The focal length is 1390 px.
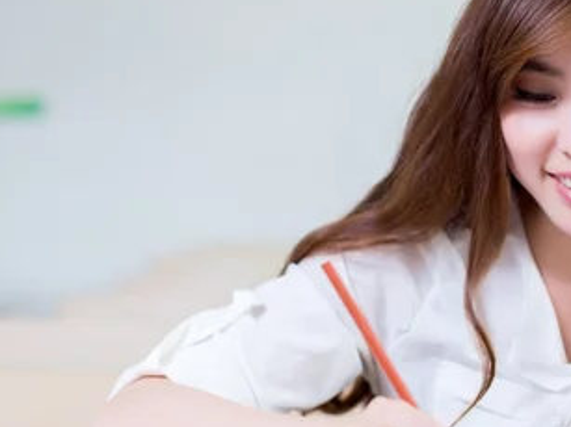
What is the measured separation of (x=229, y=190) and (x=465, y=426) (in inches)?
121

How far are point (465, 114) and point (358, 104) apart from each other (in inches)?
122

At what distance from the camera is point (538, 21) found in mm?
1209

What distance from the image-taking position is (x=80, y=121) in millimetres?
4457

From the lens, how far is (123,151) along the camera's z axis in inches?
175

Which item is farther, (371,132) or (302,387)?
(371,132)

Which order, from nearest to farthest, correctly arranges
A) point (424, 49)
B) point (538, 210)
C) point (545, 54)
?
point (545, 54)
point (538, 210)
point (424, 49)

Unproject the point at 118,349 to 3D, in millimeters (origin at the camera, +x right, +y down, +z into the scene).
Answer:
(-261, 214, 2205)

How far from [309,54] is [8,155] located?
1008mm

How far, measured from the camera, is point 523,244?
1.43m

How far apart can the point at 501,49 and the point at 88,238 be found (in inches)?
132

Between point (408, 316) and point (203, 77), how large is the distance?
10.1 feet

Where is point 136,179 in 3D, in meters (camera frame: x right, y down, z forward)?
(-0.47, -0.11, 4.45)

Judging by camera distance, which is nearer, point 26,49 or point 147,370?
point 147,370

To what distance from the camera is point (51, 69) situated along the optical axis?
14.6 ft

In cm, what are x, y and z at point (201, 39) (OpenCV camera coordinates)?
(-26, -55, 443)

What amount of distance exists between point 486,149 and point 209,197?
3143mm

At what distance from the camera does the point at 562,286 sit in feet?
4.66

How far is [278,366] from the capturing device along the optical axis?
4.35 ft

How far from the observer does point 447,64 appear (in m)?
1.31

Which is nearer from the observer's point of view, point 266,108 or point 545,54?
point 545,54

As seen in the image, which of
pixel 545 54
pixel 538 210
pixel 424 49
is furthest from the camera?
pixel 424 49

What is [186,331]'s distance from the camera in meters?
1.32
